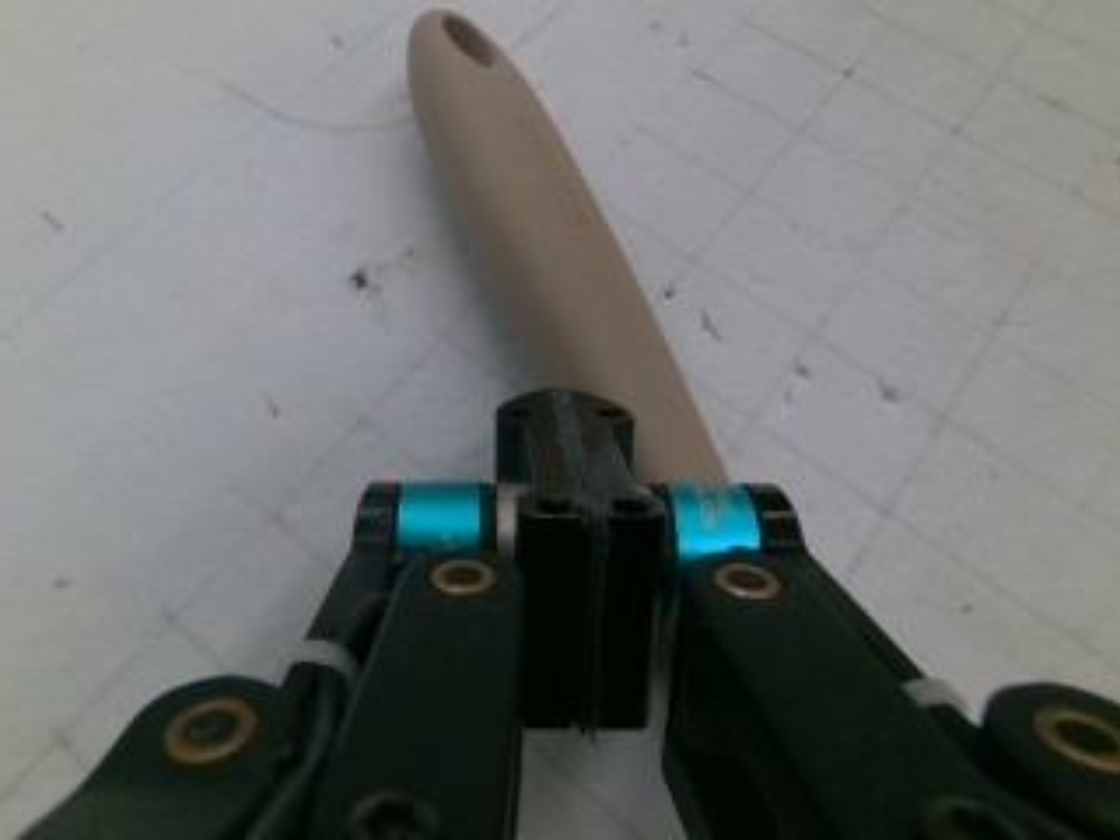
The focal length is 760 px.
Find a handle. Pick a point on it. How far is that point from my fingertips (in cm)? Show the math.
Where the fingertips would meet: pixel (548, 470), depth: about 11.4 cm
Handle: pixel (516, 190), depth: about 10.2 cm
Ahead = object depth - fingertip depth = 10.2 - 11.4 = -1.2 cm
Right of the fingertips: about -0.5 cm
Down from the fingertips: about -3.8 cm
Straight-line distance = sqrt(ahead^2 + right^2 + down^2) = sqrt((-1.2)^2 + (-0.5)^2 + (-3.8)^2) = 4.0 cm
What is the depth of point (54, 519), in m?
0.112
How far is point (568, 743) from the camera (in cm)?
9.9
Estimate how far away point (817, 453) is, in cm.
11.8
